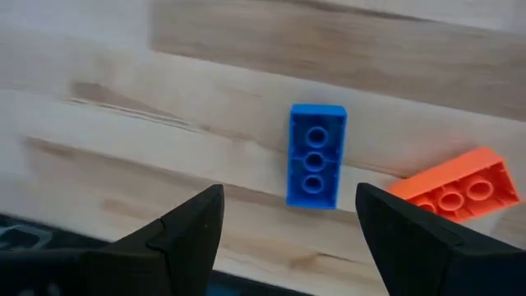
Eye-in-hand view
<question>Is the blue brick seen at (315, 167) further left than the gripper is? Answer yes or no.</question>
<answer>No.</answer>
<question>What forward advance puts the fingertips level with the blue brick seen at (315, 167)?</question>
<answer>54 mm.</answer>
